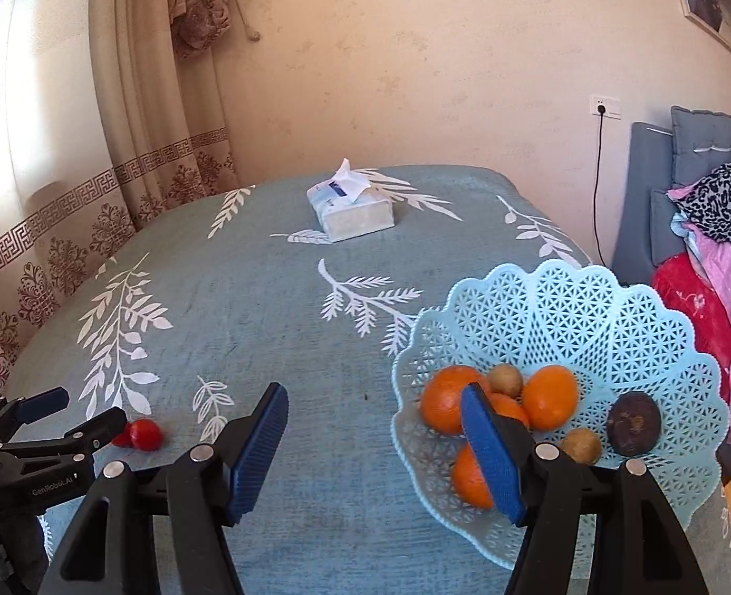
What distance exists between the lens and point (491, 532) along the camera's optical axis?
11.1cm

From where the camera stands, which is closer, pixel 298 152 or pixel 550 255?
pixel 550 255

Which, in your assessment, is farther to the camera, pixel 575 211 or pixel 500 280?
pixel 575 211

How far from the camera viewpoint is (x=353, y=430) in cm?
20.2

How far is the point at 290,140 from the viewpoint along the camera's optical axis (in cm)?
108.5

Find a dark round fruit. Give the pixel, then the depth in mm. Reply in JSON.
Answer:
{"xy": [633, 423], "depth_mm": 133}

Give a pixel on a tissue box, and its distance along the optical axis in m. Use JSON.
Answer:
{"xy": [352, 208], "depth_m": 0.398}

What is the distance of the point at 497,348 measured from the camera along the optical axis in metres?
0.22

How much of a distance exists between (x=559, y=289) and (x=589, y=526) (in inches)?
6.79

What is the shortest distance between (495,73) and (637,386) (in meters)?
1.18

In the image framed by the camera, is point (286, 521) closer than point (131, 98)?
Yes

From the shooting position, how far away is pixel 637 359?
0.17m

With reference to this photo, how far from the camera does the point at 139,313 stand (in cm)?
35.0

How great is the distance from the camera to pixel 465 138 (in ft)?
3.47

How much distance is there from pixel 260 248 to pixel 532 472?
0.42m

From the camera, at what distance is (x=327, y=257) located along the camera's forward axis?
1.256ft

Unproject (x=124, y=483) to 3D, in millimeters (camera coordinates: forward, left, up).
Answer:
(55, 61, -46)

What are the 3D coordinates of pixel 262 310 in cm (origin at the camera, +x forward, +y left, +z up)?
(32.1, 10.6, -1.3)

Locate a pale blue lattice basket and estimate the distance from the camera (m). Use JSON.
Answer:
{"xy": [576, 308], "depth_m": 0.214}

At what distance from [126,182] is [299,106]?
684 millimetres
